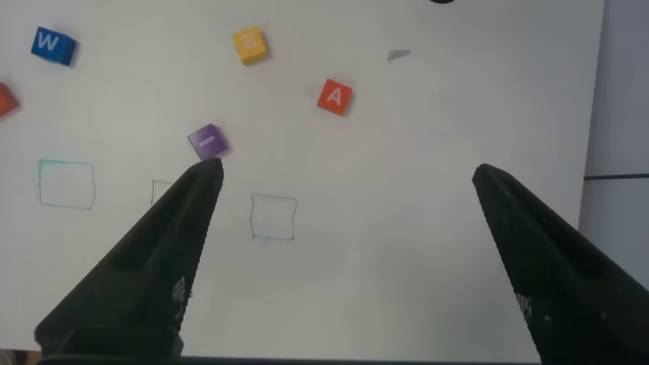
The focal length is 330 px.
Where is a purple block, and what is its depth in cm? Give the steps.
Position in the image: (208, 141)
Endpoints: (194, 149), (222, 134)
Apparent size = sqrt((222 - 194)**2 + (149 - 134)**2) = 32 px
Real size ~ 3.3 cm
Distance from the camera = focal length * real size / apparent size = 330 * 3.3 / 32 = 34.0 cm
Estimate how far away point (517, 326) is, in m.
0.389
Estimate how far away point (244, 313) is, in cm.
37.1
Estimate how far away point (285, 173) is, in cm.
37.2
